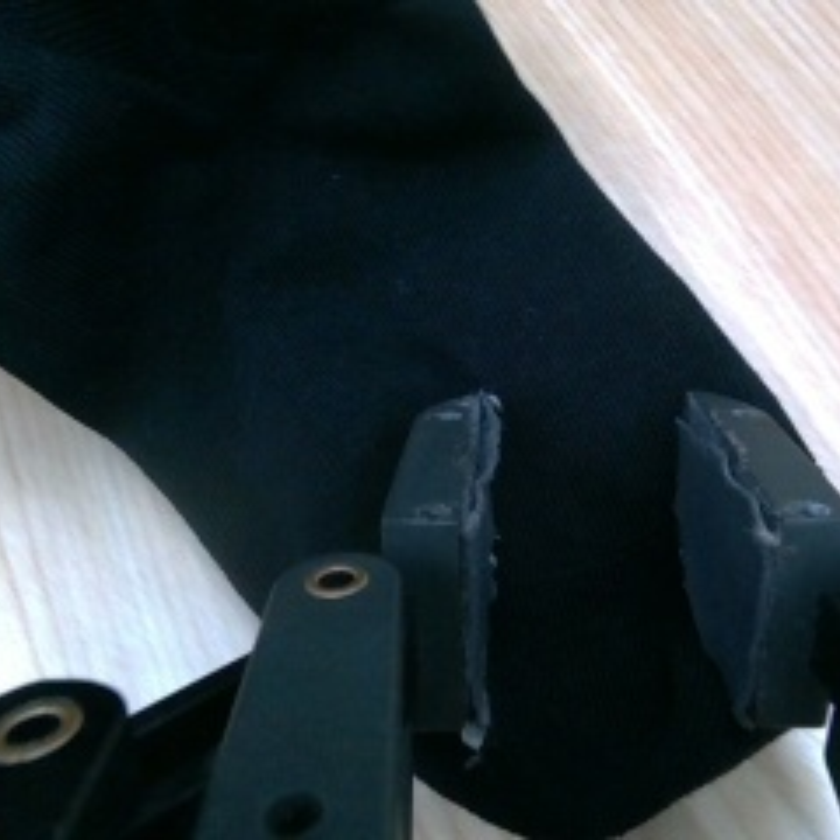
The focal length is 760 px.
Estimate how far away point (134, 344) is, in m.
0.115
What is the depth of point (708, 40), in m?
0.152
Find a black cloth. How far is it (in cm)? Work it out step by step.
Pixel: (243, 211)
Edge pixels: (170, 494), (517, 86)
Span in pixels = √((517 - 170)² + (494 - 86)²) = 536 px
Physical span ≈ 8.5 cm
Depth = focal length · physical span / span in pixels = 760 · 8.5 / 536 = 12.1 cm
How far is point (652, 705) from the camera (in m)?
0.088
